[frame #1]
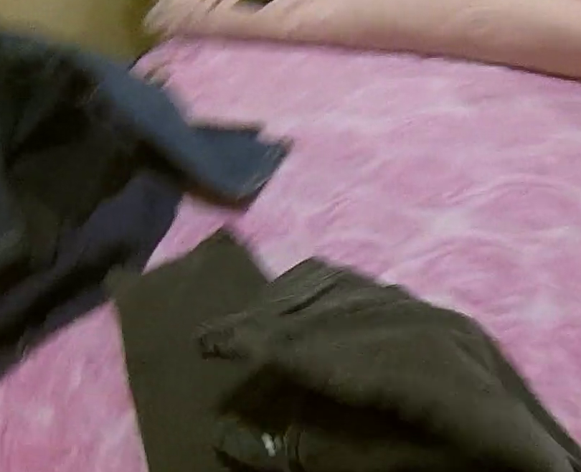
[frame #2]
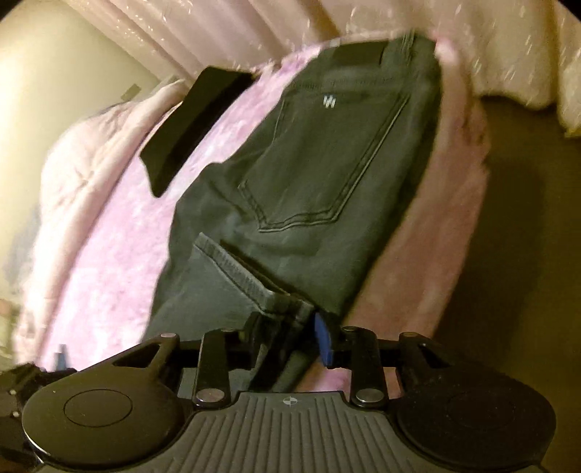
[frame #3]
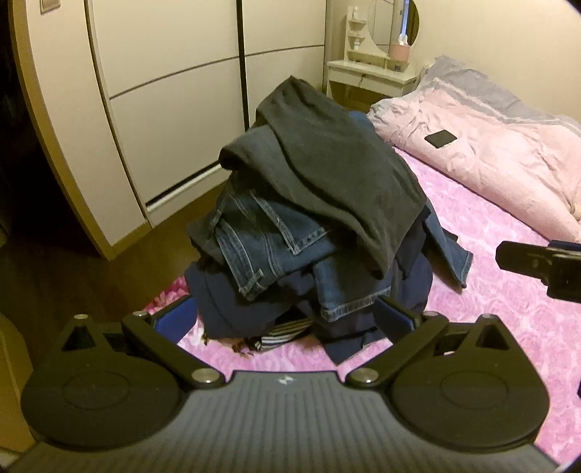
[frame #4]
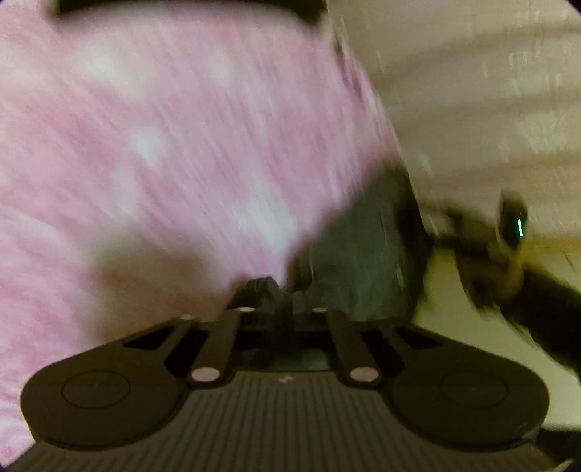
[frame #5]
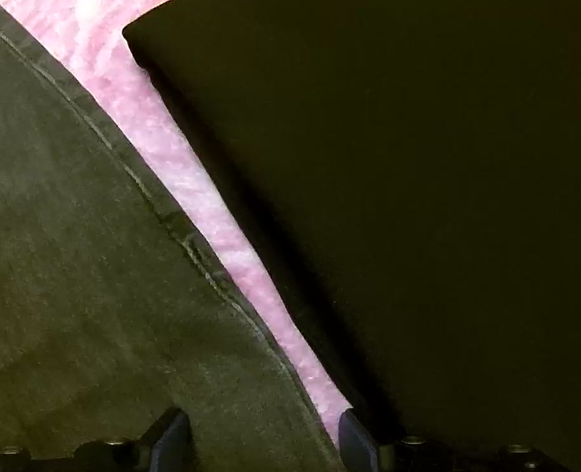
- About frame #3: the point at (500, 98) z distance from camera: 36 inches
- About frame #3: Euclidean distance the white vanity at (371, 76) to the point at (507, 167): 38 inches
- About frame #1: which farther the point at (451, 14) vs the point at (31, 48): the point at (451, 14)
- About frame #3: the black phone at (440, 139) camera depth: 33 inches
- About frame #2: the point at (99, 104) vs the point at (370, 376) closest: the point at (370, 376)
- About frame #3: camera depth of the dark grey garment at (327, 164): 15 inches
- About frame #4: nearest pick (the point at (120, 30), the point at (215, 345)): the point at (215, 345)
